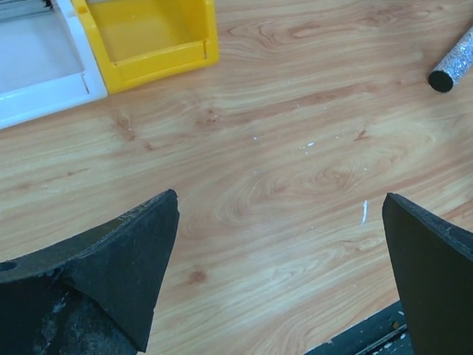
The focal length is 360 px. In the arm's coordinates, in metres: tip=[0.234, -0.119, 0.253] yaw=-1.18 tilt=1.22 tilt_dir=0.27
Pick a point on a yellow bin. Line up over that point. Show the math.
Yellow bin: at (152, 34)
Where the gripper would land: (205, 243)
Offset right in the image ≈ -0.077 m
Offset up in the image ≈ 0.228 m
Image right, in the arm's axes = (cos(yaw), sin(yaw)) = (cos(-1.18), sin(-1.18)) = (0.381, -0.925)
Image up, in the arm's axes = (-sin(yaw), cos(yaw)) = (0.925, 0.381)
Move = offset right · image right + offset up · image up = -0.077 · (0.381, -0.925) + 0.228 · (0.925, 0.381) = (0.182, 0.158) m
Goal = tip + move = (0.234, -0.119) + (0.182, 0.158) = (0.416, 0.039) m
Length of the move = √(0.182² + 0.158²) = 0.241 m
Already lined up (within 0.02 m)? 0.241 ≥ 0.02, so no
